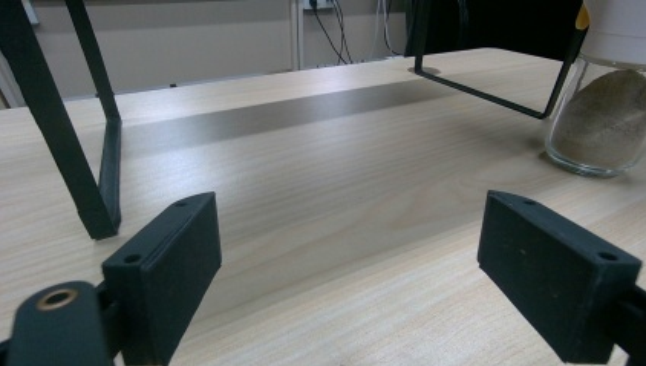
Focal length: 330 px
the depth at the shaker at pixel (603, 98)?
Approx. 25.6 cm.
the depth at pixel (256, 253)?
Approx. 21.6 cm.
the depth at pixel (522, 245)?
Approx. 8.3 cm.
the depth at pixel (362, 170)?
Approx. 31.0 cm.
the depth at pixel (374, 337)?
Approx. 16.6 cm.
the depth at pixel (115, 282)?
Approx. 6.3 cm.
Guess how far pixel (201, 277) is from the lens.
Approx. 8.7 cm.
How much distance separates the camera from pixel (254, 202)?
Approx. 26.5 cm.
